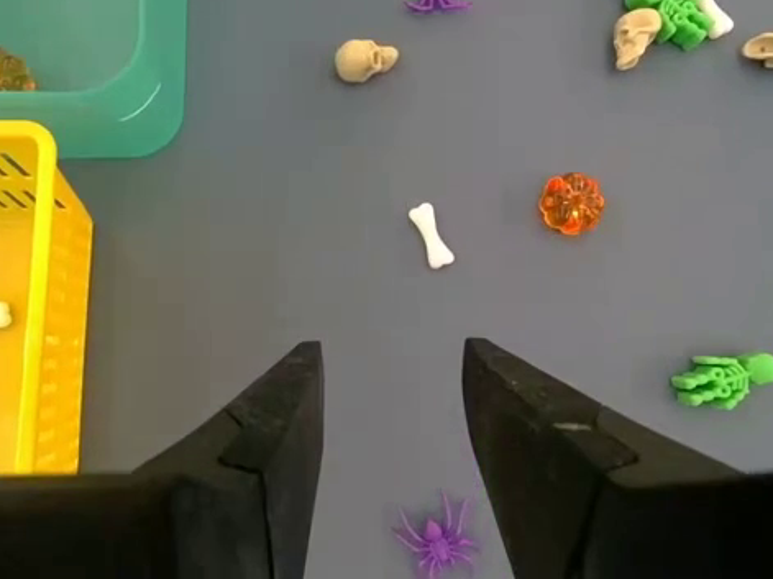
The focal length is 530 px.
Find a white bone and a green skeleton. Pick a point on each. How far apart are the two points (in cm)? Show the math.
White bone: pixel (424, 215), depth: about 20.6 cm
Green skeleton: pixel (714, 384), depth: about 19.2 cm
Difference in the image plane: about 12.2 cm
Depth difference = 20.6 - 19.2 = 1.4 cm
Total distance = sqrt(difference in the image plane^2 + depth difference^2) = sqrt(12.2^2 + 1.4^2) = 12.3 cm
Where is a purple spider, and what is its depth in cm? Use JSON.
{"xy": [442, 543], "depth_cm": 19.1}
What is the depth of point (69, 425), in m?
0.182
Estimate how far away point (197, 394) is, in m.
0.199
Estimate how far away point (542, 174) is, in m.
0.211
